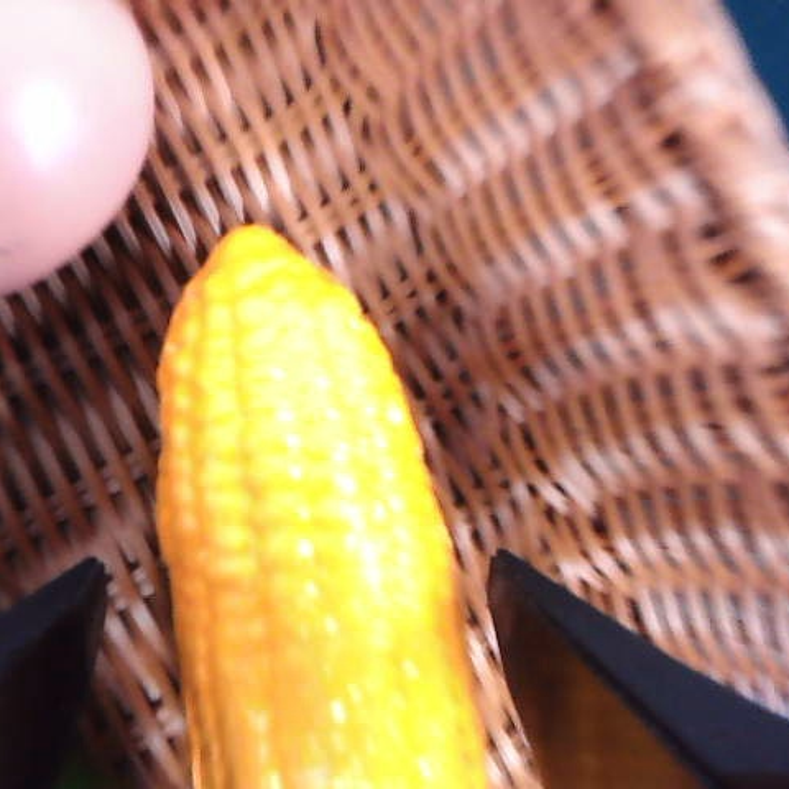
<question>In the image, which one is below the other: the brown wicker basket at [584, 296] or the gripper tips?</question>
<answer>the gripper tips</answer>
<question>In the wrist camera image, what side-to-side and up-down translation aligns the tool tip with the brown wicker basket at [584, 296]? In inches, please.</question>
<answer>right: 1.9, up: 1.6</answer>
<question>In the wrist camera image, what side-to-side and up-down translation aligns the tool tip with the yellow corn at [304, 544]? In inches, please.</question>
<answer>left: 0.0, up: 0.6</answer>
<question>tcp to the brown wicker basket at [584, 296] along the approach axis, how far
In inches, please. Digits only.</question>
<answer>1.0</answer>
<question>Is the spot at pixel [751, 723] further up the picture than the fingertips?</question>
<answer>no</answer>
